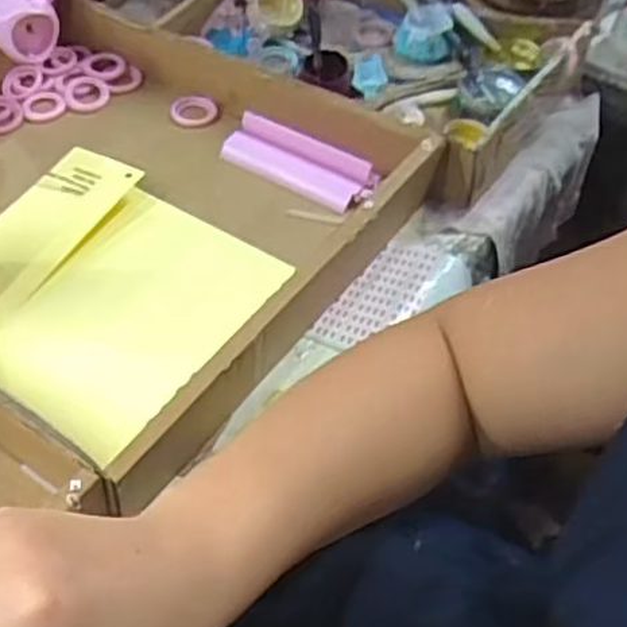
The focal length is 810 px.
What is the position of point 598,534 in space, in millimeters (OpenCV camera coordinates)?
(98, 80, 311)

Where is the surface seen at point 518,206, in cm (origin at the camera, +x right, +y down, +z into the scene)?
(14.4, -7.6, 65.5)

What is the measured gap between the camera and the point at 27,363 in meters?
0.517

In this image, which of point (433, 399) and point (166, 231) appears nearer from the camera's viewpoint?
point (433, 399)

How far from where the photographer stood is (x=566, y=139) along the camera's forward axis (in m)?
0.693

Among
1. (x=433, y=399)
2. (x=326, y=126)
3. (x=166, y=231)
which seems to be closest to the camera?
(x=433, y=399)

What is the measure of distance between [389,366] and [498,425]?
5.3 cm

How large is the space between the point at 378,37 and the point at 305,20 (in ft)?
0.218

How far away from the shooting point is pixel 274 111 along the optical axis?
666 millimetres

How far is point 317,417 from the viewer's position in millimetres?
339

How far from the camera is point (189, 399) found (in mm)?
434

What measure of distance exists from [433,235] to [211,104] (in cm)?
21.4

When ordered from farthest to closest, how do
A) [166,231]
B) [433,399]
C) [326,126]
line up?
[326,126] > [166,231] > [433,399]

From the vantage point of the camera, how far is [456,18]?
29.32 inches

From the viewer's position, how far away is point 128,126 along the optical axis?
67.1 cm

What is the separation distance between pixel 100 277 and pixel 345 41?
0.340 meters

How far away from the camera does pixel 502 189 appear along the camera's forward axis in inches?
25.60

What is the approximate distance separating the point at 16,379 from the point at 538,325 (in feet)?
1.097

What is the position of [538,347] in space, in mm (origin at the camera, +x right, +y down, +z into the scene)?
(85, 14, 346)

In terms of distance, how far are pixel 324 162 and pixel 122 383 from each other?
22.2 cm

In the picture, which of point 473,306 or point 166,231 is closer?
point 473,306

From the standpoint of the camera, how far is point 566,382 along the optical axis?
34.0 cm
